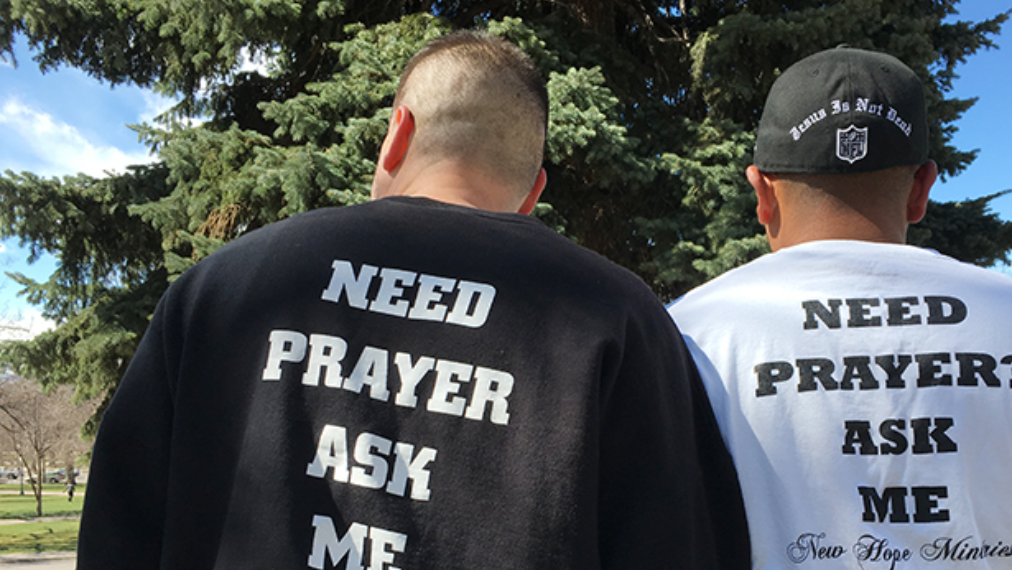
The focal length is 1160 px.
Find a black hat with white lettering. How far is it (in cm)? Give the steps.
Location: (843, 116)
Edge pixels: (757, 129), (923, 102)
Size in pixels = √((923 - 757)² + (129 - 102)²) = 168 px
Physical size ≈ 19.6 cm
Distance = focal length · physical size / size in pixels = 1160 · 19.6 / 168 = 135.3 cm
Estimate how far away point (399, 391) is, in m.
1.11
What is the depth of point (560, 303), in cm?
113.6
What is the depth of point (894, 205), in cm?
135.5
